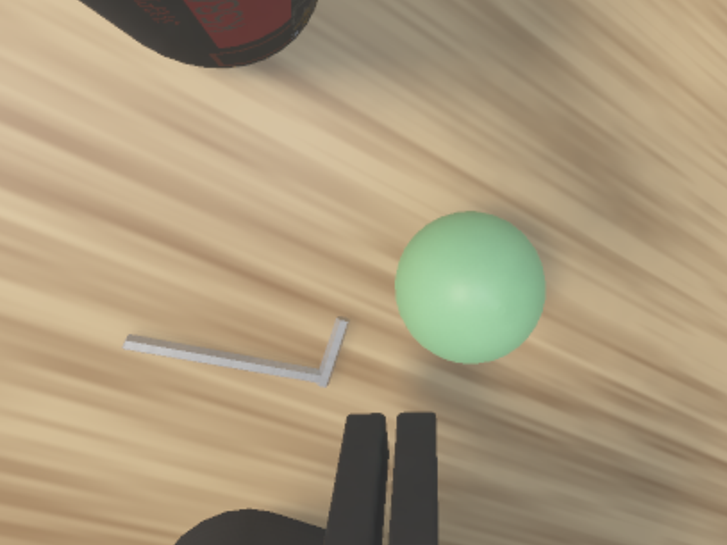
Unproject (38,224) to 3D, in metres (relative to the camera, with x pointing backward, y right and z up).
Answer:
(-0.121, -0.075, 0.013)

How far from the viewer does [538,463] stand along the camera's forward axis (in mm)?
162

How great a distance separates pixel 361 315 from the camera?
0.455 ft

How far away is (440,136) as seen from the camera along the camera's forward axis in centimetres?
12.8

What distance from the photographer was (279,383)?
0.461ft

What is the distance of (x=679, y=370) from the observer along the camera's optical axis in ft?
0.533

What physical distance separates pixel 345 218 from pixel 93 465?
0.297 ft

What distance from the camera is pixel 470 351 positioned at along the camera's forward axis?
10.6 cm

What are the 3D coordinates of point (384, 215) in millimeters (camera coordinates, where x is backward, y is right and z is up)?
(-132, 8, 17)

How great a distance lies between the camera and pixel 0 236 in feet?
0.397

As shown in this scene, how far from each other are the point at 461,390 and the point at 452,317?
0.186 ft

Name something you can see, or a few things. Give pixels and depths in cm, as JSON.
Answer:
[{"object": "ball", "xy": [470, 286], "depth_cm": 10.0}, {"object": "hex key", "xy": [247, 361], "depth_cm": 13.4}]

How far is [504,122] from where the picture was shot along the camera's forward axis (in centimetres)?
12.9
